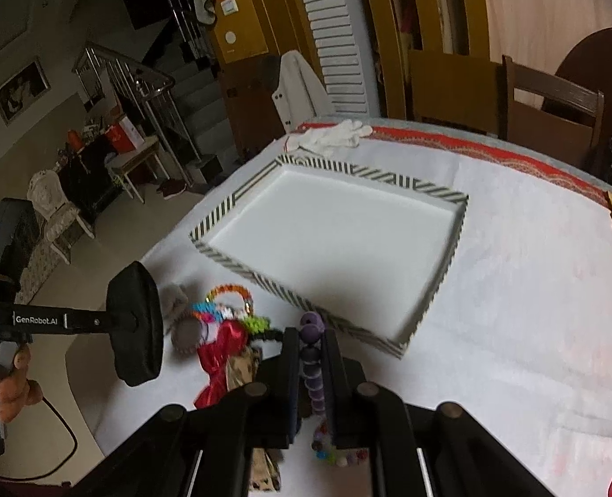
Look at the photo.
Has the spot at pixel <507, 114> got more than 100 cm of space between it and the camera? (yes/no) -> No.
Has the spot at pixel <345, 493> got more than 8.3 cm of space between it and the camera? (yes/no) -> Yes.
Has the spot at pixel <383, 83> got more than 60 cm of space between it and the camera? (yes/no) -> Yes.
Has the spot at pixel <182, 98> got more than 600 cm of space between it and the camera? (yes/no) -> No.
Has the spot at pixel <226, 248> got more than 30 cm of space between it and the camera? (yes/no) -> Yes.
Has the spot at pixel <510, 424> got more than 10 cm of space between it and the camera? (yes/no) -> Yes.
